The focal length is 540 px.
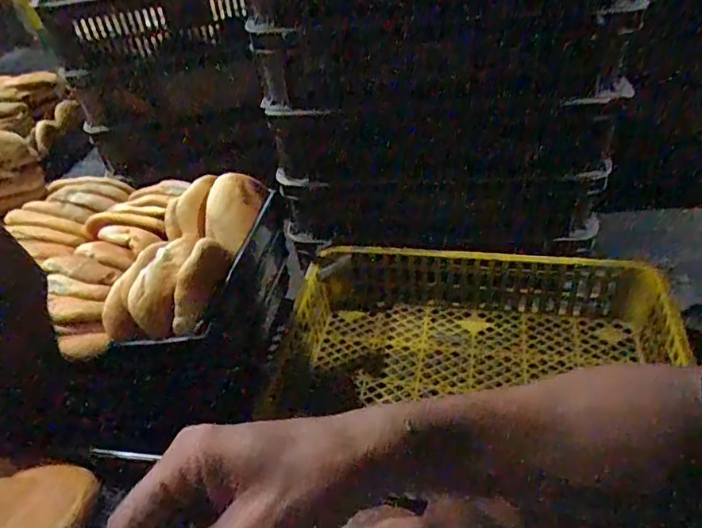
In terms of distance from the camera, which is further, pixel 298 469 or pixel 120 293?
pixel 120 293

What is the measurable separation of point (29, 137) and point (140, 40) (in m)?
0.775

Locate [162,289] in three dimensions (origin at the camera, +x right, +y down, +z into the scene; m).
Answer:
(-0.244, 0.032, 0.693)

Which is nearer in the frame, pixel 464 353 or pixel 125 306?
pixel 125 306

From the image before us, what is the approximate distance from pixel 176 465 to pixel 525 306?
87.1cm

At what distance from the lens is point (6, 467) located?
0.552 m

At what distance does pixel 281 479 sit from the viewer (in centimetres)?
23.5

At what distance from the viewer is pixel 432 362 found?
3.154ft

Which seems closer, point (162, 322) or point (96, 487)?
point (96, 487)

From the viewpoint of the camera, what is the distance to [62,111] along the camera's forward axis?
165.0cm

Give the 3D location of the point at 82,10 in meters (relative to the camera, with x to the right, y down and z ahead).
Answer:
(-0.576, -0.542, 1.147)

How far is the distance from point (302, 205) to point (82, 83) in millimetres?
657

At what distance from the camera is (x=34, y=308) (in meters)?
0.681

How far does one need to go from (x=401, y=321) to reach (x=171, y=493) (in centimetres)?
82.2

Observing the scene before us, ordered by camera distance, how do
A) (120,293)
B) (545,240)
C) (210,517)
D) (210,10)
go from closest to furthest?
(210,517), (120,293), (545,240), (210,10)

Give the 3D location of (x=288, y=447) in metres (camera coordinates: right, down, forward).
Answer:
(-0.029, 0.084, 0.246)

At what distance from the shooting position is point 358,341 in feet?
3.314

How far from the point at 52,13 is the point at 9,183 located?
0.446m

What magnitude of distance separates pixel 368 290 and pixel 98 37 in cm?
81.9

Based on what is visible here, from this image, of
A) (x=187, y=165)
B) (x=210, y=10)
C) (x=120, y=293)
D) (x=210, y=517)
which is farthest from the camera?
(x=187, y=165)

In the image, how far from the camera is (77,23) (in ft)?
3.805

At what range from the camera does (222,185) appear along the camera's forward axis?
2.839 feet

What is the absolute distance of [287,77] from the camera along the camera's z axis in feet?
2.905
